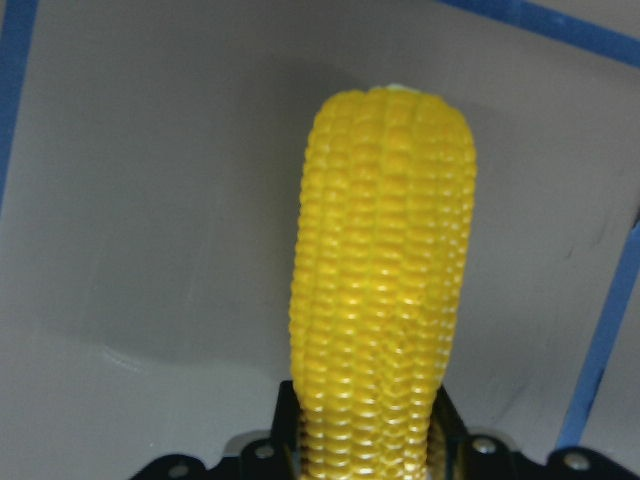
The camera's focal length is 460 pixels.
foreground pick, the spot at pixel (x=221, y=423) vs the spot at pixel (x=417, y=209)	spot at pixel (x=417, y=209)
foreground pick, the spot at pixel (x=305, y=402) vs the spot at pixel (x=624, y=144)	spot at pixel (x=305, y=402)
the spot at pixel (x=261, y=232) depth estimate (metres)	0.17
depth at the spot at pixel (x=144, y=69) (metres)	0.16
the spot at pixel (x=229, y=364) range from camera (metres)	0.17
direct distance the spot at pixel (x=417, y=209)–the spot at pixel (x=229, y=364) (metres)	0.10
